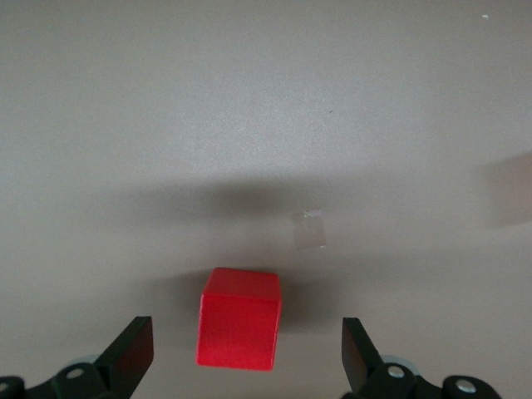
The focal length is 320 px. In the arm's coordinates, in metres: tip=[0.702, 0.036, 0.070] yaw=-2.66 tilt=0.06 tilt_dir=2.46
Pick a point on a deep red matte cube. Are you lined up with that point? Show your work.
Deep red matte cube: pixel (239, 317)
Going straight down, the gripper lands at: (250, 294)
Gap right in the picture: about -0.006 m
Gap up in the picture: about -0.012 m
Picture right, in the arm's axes = (cos(yaw), sin(yaw)) = (cos(-2.66), sin(-2.66)) = (-0.886, -0.463)
Picture up, in the arm's axes = (-sin(yaw), cos(yaw)) = (0.463, -0.886)
Move = gap right * picture right + gap up * picture up = -0.006 * (-0.886, -0.463) + (-0.012) * (0.463, -0.886) = (0.000, 0.013) m
New position = tip + move = (0.702, 0.036) + (0.000, 0.013) = (0.702, 0.049) m
Length of the move = sqrt(0.000^2 + 0.013^2) = 0.013 m
Lined up (within 0.02 m)? 0.013 < 0.02, so yes
